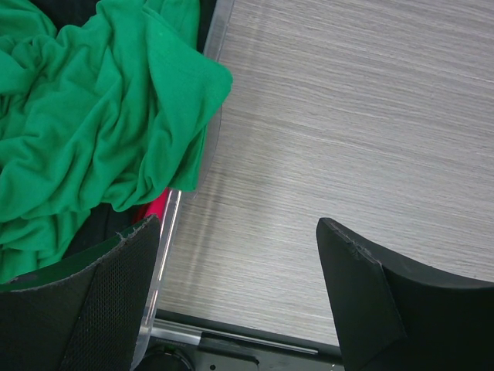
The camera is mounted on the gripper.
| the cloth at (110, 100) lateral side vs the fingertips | Left. |
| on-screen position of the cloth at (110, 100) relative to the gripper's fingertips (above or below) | Above. |
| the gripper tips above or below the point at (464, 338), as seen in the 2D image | Above. |
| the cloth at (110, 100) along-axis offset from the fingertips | 11.9 centimetres. |
